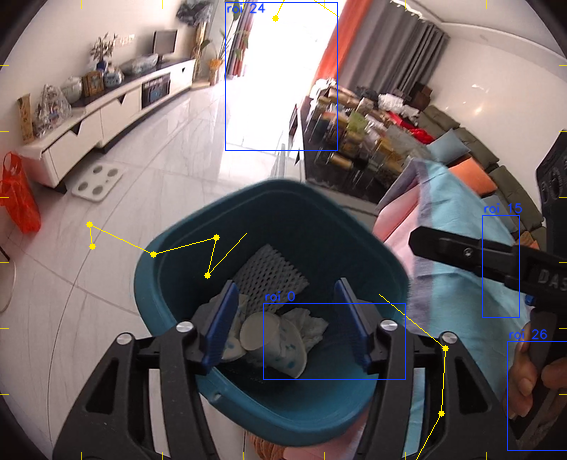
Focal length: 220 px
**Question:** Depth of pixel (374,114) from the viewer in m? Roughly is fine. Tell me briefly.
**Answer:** 1.7 metres, roughly.

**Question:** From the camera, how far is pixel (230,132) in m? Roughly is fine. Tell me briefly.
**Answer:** About 1.5 metres from the camera.

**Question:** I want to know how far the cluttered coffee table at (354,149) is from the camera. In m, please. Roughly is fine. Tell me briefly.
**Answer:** Approximately 0.8 metres.

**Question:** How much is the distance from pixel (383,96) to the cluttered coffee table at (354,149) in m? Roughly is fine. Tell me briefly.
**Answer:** Best guess: 2.1 metres.

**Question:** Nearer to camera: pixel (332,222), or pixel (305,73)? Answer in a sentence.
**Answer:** That's pixel (332,222).

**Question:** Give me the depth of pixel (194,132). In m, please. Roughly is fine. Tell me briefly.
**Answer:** 1.3 metres, roughly.

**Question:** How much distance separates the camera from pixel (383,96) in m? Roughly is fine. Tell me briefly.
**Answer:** 2.1 metres.

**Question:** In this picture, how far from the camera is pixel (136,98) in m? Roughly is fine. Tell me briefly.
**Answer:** 1.0 metres from the camera.

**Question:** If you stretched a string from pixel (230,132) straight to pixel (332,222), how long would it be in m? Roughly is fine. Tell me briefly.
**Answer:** Around 1.5 metres, point to point.

